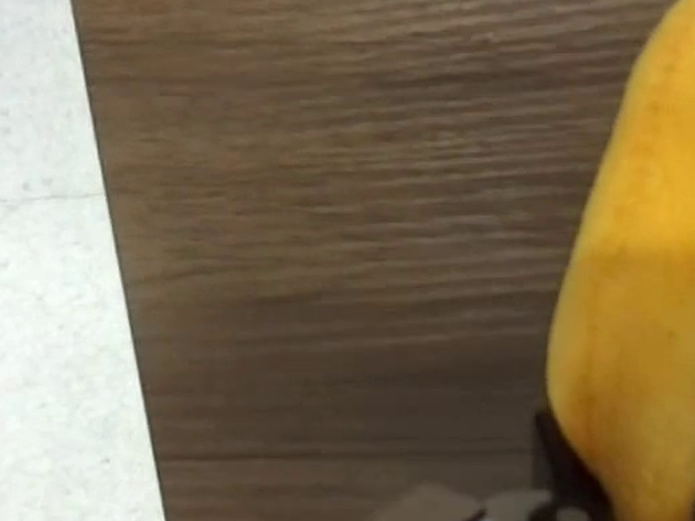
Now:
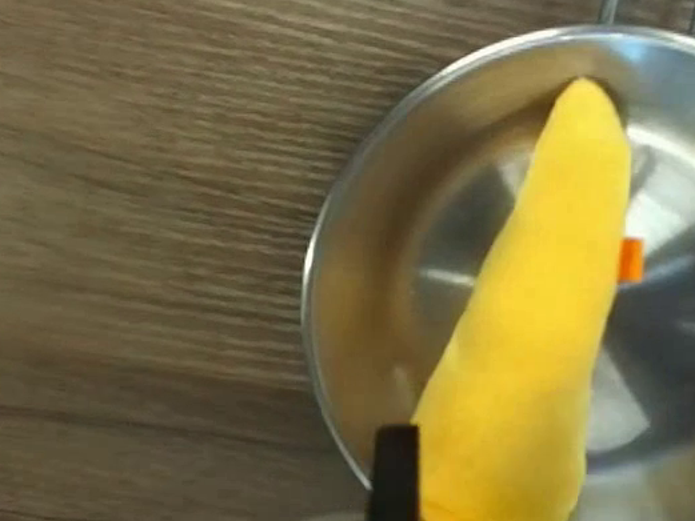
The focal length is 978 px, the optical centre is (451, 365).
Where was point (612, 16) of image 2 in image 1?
out of view
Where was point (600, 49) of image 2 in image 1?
out of view
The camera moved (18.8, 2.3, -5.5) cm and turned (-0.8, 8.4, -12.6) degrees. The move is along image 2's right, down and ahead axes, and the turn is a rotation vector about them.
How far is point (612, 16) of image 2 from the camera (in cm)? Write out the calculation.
In image 1: out of view, so can't triangulate
Depth by eye ≈ 23.6 cm
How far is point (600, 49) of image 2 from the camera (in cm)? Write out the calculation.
In image 1: out of view, so can't triangulate
Depth by eye ≈ 22.4 cm
